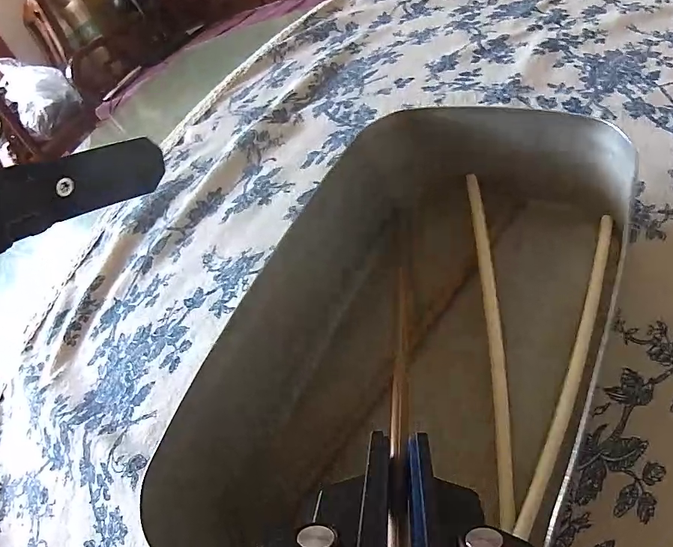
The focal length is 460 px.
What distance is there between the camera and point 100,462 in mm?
216

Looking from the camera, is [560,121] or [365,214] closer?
[560,121]

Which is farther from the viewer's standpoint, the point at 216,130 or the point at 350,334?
the point at 216,130

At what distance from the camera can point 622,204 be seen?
0.166 meters

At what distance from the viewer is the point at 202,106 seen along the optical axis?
19.32 inches

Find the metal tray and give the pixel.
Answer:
(617, 219)

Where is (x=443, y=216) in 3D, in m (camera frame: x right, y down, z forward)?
(0.052, -0.029, 0.225)

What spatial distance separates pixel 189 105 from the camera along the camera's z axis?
53.4cm

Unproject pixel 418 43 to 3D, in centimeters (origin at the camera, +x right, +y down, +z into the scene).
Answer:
(6.9, -21.8, 39.1)

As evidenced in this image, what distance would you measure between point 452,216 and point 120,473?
0.703 feet

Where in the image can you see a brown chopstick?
(398, 354)

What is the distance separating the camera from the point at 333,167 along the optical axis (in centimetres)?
19.4

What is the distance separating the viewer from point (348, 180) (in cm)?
20.2

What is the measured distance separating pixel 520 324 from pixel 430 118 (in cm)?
10.2

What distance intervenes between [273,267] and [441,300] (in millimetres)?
73

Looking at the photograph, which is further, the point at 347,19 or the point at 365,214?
the point at 347,19

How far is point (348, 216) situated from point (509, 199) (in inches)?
3.11

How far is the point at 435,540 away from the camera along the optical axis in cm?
7.2

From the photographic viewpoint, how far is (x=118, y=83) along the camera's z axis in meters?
1.454
